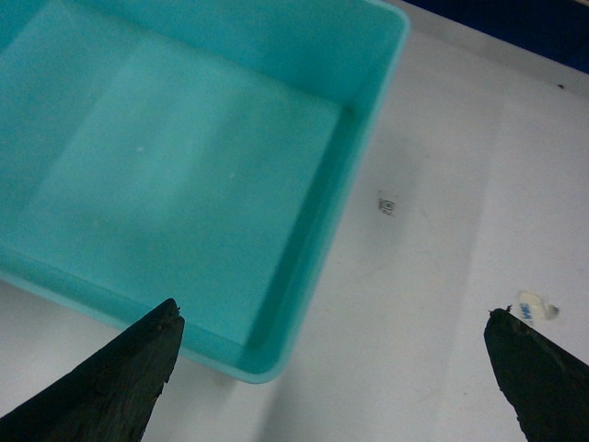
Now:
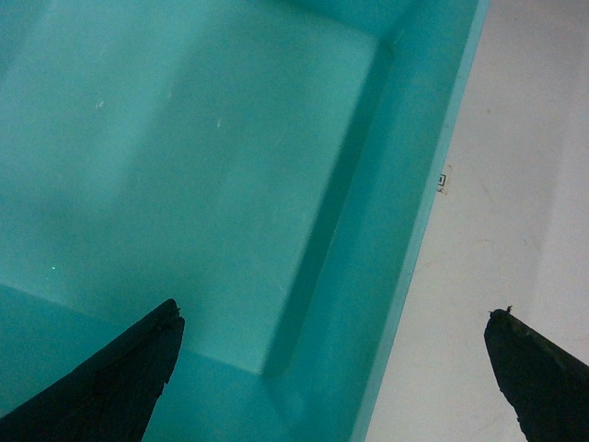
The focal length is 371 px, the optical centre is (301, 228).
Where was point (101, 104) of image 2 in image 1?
[142, 150]
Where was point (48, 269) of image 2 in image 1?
[97, 265]
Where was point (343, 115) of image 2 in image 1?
[317, 159]
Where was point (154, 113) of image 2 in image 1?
[179, 157]
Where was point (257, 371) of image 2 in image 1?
[243, 343]
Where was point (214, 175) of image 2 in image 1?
[220, 201]
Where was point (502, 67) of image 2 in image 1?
[440, 125]
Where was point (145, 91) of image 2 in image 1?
[174, 142]
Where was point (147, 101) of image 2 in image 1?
[175, 149]
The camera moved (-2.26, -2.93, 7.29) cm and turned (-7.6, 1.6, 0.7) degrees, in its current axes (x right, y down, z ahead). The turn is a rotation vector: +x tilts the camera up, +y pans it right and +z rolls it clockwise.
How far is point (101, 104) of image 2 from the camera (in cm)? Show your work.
Same point in image 1: (142, 150)
Lens distortion: small
Without the rotation = (142, 150) rotated by (7.6, -1.6, -0.7) degrees = (122, 98)
Disparity in x = 122 - 101 = 21 px
Pixels from centre = 122 - 301 = -179 px
Depth = (focal length · move right - pixels from centre · move ahead) / disparity = (371 · (-2.26) - (-179) · 7.29) / 21 = (-838.46 - (-1304.91)) / 21 = 466.45 / 21 = 22.2 cm
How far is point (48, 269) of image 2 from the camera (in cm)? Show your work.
Same point in image 1: (97, 265)
Lens distortion: small
Without the rotation = (97, 265) rotated by (7.6, -1.6, -0.7) degrees = (85, 218)
Disparity in y = 218 - 269 = -51 px
Pixels from centre = 218 - 228 = -10 px
Depth = (focal length · move down - pixels from centre · move ahead) / disparity = (371 · (-2.93) - (-10) · 7.29) / (-51) = (-1087.03 - (-72.9)) / (-51) = -1014.13 / (-51) = 19.9 cm
